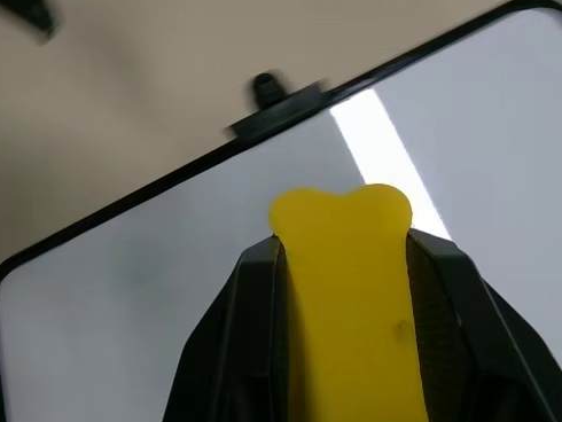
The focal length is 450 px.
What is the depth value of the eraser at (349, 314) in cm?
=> 9.0
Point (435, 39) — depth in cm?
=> 13.7
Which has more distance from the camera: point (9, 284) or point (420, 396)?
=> point (9, 284)
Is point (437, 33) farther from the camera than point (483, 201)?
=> yes
